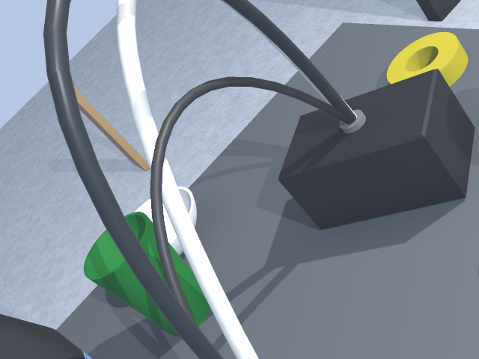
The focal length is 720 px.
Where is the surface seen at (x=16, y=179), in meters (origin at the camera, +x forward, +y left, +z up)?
(3.861, 1.199, -0.002)

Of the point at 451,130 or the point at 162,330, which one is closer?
the point at 451,130

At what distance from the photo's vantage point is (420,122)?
0.489 metres

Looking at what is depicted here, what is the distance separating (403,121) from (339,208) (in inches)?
3.62

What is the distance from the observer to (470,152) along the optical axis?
1.757 feet

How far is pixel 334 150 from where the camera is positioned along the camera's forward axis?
53.0 centimetres

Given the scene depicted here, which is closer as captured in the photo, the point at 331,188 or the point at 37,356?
the point at 37,356

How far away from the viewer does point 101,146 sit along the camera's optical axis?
340.8 centimetres

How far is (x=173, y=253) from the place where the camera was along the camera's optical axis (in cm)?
58.3

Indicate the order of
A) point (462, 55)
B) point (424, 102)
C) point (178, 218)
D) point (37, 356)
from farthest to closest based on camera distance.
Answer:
point (462, 55), point (424, 102), point (37, 356), point (178, 218)

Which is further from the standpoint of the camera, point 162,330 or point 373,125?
point 162,330

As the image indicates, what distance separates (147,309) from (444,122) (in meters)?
0.271

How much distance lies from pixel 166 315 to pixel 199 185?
0.455m

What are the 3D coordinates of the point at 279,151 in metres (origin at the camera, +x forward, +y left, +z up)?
(0.716, -0.040, 0.028)

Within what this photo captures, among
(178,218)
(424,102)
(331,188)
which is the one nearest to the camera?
(178,218)

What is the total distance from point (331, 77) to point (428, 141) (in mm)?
287

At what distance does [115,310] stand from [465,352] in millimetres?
375

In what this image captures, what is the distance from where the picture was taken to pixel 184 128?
116.64 inches

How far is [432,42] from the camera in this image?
2.110 ft

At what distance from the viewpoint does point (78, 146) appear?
282 mm

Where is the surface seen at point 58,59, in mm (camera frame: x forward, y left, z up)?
(279, 70, 47)

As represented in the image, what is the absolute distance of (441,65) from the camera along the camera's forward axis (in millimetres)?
609

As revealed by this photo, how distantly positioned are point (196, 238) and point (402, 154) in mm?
177
